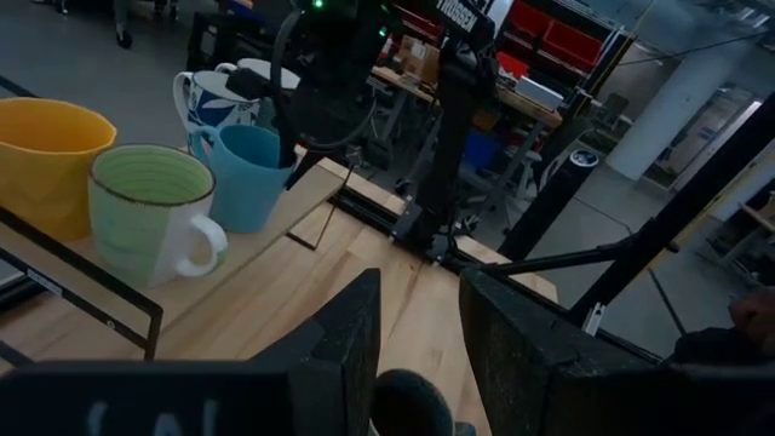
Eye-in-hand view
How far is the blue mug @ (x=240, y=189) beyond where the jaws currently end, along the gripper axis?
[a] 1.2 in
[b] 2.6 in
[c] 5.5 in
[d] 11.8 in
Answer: d
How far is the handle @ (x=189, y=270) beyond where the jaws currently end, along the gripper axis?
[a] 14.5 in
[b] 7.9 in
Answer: b
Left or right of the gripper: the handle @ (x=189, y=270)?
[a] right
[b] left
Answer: b
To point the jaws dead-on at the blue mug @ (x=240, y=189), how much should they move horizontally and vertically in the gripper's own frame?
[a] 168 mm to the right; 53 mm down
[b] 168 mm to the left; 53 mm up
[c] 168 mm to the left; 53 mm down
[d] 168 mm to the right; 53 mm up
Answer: c
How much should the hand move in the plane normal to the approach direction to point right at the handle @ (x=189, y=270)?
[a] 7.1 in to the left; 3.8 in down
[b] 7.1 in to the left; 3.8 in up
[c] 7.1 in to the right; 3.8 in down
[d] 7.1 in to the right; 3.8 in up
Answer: a
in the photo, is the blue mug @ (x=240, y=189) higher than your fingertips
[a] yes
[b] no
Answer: a
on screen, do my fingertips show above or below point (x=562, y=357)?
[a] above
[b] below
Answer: a
